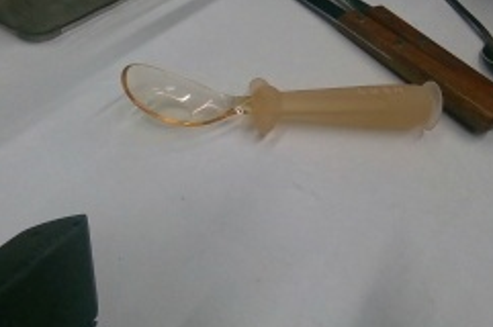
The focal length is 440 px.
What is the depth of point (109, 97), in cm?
17.8
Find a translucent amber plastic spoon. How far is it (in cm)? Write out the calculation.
Position in the image: (401, 107)
Edges: (128, 94), (441, 114)
Span in the image = sqrt((441 - 128)**2 + (114 - 94)**2) = 314 px
True span ~ 13.0 cm
Distance = focal length * true span / span in the image = 440 * 13.0 / 314 = 18.2 cm
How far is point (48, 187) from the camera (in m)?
0.147
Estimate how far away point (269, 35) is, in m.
0.223
